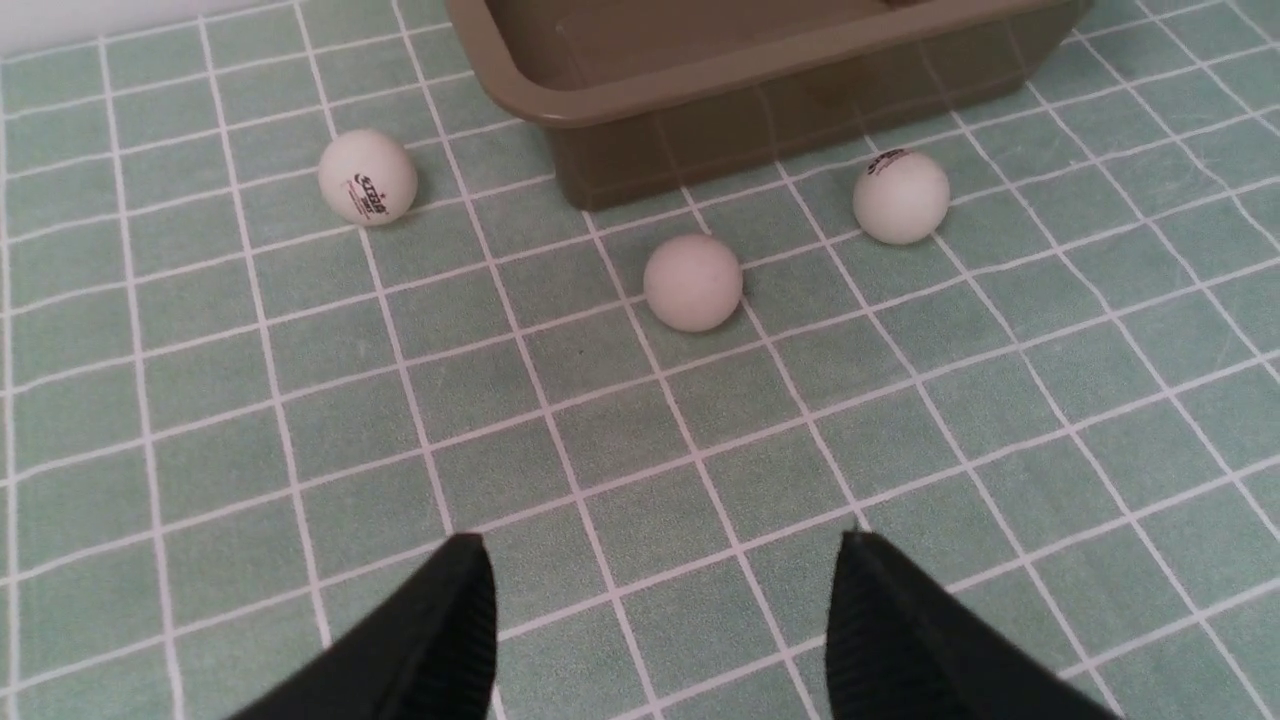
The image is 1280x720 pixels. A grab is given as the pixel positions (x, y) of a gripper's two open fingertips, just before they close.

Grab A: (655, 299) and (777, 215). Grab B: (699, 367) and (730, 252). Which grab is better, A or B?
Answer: B

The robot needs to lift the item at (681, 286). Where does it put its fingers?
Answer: [[599, 307], [782, 309]]

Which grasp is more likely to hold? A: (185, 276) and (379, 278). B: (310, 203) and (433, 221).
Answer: B

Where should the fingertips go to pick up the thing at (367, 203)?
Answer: [[295, 190], [458, 204]]

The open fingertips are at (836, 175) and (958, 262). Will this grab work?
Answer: No

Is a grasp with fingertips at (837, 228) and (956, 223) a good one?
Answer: Yes

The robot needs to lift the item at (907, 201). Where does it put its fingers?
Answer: [[826, 251], [958, 184]]

